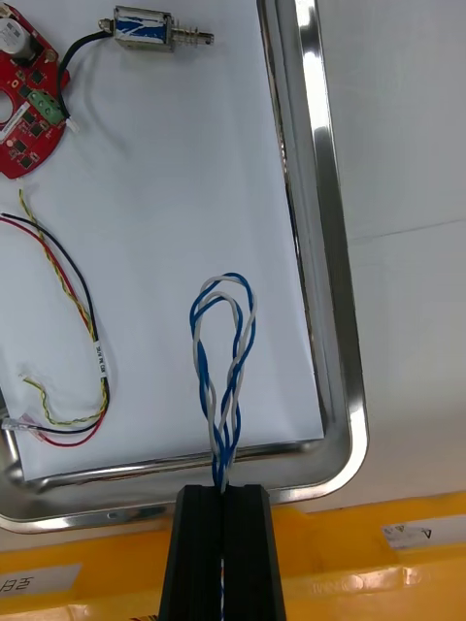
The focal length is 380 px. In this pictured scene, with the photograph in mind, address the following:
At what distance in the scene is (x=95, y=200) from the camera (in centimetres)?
23.1

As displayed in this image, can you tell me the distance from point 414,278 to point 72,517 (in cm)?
26.4

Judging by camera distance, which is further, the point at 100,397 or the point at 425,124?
the point at 100,397

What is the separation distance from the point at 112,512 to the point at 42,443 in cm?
7.0

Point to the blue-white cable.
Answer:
[223, 369]

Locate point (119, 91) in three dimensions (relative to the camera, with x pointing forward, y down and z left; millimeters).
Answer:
(218, -126, 60)

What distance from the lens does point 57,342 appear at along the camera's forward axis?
9.84 inches

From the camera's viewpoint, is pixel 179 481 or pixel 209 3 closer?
pixel 209 3

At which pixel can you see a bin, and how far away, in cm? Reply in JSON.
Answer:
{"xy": [389, 563], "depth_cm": 20.5}

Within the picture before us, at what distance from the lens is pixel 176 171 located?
0.226 meters

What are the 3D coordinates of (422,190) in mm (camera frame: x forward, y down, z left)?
(226, -71, -118)

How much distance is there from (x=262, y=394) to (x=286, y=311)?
0.057 meters

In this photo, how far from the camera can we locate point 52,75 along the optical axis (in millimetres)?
214

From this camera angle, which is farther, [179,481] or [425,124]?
[179,481]

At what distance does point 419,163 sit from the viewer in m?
0.223

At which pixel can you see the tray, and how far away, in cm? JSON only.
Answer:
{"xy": [319, 242], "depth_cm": 21.2}

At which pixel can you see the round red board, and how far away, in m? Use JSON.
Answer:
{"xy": [24, 107], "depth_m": 0.217}

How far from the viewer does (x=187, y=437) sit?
0.260 meters

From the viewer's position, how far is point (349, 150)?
0.223 m

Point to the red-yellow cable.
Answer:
(101,359)

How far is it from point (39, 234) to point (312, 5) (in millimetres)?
193

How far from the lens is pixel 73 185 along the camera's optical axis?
0.753 ft
